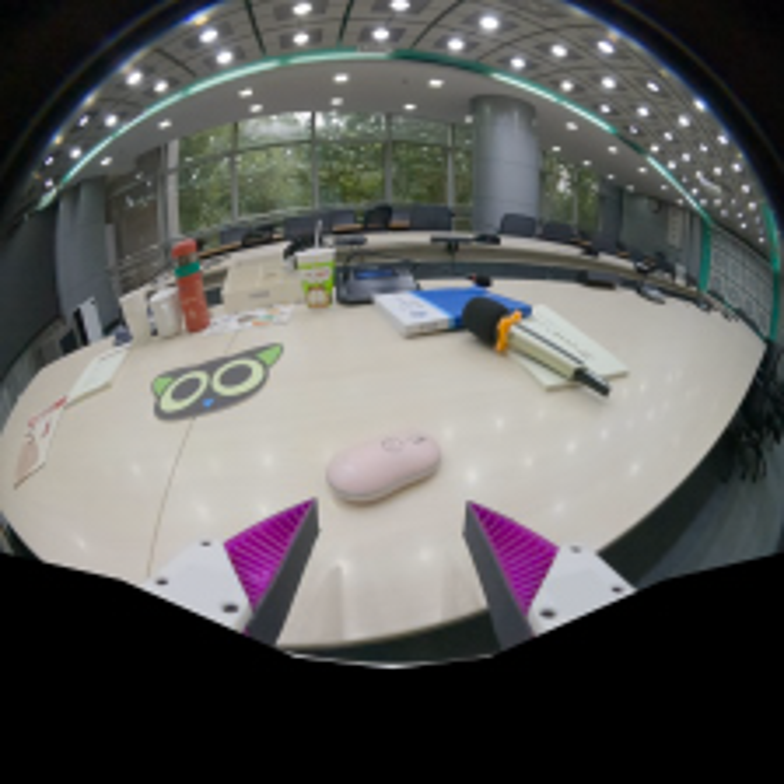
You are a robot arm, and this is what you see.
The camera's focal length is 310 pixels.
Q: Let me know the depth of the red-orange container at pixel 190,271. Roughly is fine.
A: 21 in.
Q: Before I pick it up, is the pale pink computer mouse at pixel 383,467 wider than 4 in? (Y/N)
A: N.
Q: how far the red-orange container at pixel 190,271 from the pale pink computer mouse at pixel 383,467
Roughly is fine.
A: 25 in.
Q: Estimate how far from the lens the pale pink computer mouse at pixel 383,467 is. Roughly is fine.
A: 10 in.
